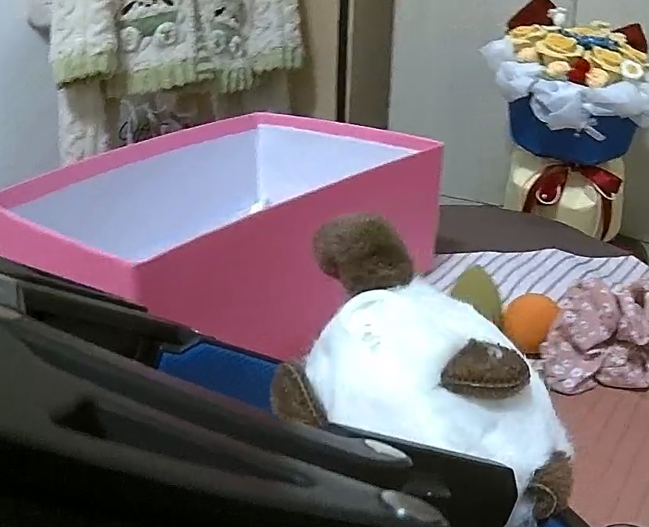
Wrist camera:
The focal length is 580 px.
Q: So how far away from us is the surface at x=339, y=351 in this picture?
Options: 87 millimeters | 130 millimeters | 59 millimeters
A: 130 millimeters
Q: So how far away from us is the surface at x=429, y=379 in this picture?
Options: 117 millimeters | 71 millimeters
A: 117 millimeters
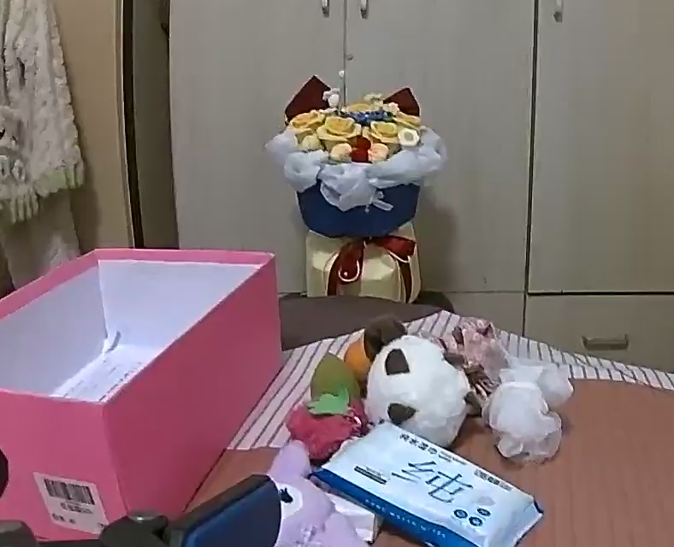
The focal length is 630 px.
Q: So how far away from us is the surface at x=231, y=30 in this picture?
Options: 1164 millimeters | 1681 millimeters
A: 1164 millimeters
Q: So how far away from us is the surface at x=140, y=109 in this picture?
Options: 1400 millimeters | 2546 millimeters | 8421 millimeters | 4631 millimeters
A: 1400 millimeters
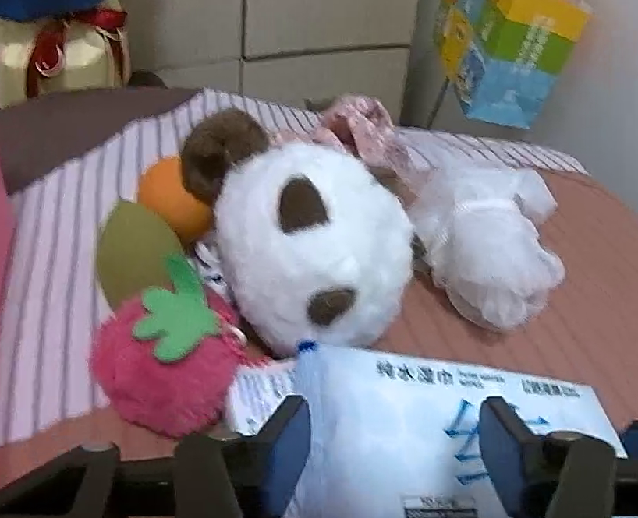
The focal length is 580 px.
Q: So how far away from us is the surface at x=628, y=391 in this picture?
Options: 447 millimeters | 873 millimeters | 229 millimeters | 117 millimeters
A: 229 millimeters
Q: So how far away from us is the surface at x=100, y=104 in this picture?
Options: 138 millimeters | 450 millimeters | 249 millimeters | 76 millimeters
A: 450 millimeters
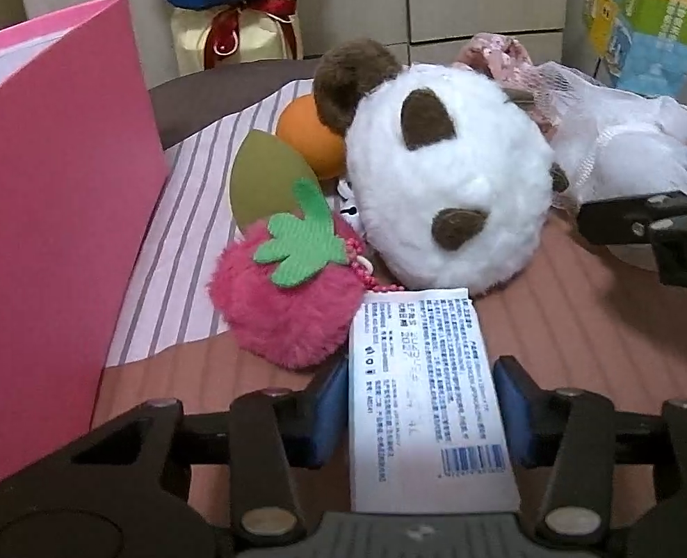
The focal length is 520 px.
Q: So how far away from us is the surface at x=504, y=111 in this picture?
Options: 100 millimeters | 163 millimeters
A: 163 millimeters
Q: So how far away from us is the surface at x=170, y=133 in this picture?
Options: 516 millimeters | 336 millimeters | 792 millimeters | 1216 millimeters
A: 336 millimeters
